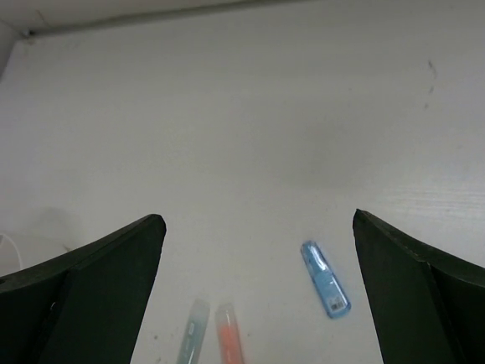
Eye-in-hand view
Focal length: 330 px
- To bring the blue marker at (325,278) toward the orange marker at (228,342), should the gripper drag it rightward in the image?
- no
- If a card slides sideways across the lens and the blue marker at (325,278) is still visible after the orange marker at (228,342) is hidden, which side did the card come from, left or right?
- left
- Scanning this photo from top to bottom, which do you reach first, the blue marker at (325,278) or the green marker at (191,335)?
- the blue marker
